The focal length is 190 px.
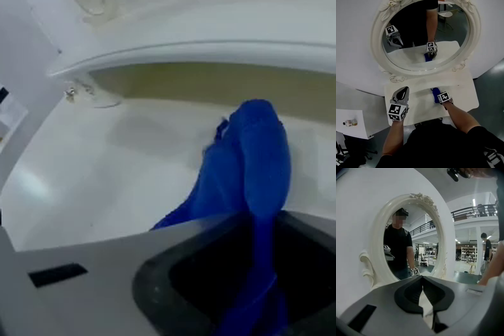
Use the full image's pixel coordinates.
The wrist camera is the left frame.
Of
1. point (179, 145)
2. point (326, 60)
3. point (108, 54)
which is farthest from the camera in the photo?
point (179, 145)

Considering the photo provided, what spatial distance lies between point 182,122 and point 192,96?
0.128ft

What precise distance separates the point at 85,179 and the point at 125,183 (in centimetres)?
7.6

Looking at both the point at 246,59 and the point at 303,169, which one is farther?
the point at 303,169

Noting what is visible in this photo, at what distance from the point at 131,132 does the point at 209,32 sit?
176mm

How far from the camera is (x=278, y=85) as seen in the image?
155 millimetres

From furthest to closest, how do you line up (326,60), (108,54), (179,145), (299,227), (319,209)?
1. (179,145)
2. (108,54)
3. (319,209)
4. (299,227)
5. (326,60)

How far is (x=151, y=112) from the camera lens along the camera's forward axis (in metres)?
0.249

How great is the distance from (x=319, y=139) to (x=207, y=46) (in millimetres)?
109

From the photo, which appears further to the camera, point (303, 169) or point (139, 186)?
point (139, 186)

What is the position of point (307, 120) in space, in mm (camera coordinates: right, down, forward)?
(111, -36, 125)

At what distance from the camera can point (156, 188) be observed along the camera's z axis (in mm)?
191

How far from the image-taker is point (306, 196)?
0.358 feet

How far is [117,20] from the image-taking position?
277 mm

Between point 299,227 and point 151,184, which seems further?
point 151,184

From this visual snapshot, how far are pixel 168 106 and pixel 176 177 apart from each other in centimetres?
9.7

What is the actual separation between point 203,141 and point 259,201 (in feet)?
0.313

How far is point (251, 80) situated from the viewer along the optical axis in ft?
0.585

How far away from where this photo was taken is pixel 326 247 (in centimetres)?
5.8

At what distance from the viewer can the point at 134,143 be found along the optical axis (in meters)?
0.240

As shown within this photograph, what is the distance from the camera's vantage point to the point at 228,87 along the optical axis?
19.3 centimetres

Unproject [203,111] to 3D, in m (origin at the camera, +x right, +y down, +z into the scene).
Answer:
(0.034, -0.059, 0.198)

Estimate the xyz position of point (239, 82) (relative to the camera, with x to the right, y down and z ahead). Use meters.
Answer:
(0.073, -0.094, 0.187)
